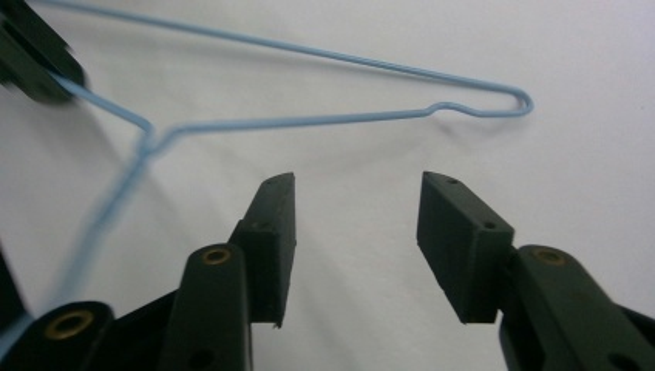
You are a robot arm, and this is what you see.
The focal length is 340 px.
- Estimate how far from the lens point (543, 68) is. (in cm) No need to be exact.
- 23 centimeters.
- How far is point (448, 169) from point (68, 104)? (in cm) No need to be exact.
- 24 centimeters.
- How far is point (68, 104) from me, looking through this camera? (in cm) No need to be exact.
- 20 centimeters.
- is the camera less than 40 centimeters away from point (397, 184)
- Yes.
